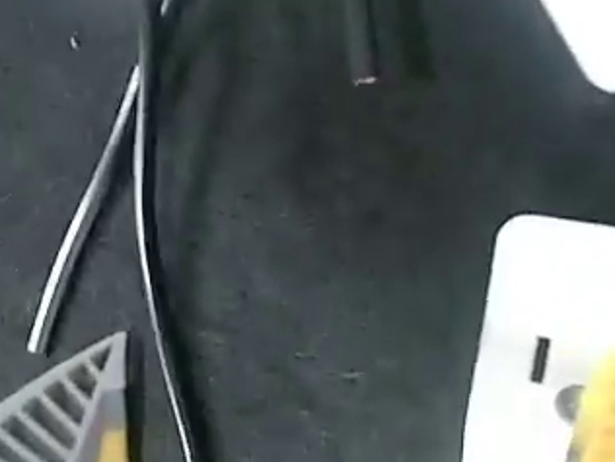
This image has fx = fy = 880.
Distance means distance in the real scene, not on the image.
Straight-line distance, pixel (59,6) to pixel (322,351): 105 millimeters.
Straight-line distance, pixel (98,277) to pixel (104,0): 66 millimeters.
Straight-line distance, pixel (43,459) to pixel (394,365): 90 millimeters.
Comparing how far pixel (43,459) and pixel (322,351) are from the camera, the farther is pixel (322,351).
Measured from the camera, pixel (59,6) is 210 millimeters away.
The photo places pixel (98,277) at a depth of 211 millimeters.
